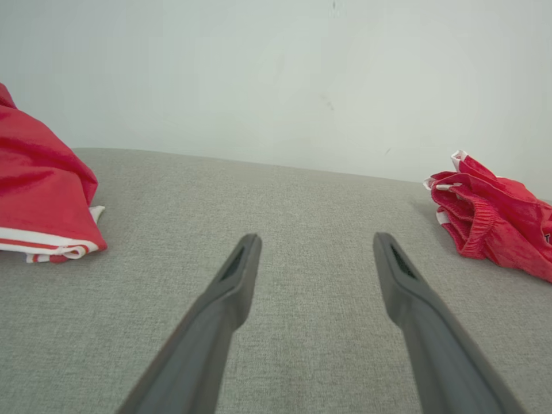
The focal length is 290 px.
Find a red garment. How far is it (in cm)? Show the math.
Position in the image: (505, 226)
Edges: (498, 264), (534, 197)
Span in pixels = sqrt((534 - 498)**2 + (264 - 197)**2) = 76 px
Real span ~ 7.5 cm
Depth = focal length * real span / span in pixels = 290 * 7.5 / 76 = 28.6 cm
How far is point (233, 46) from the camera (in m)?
0.517
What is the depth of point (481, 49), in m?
0.559
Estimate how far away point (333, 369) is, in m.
0.180
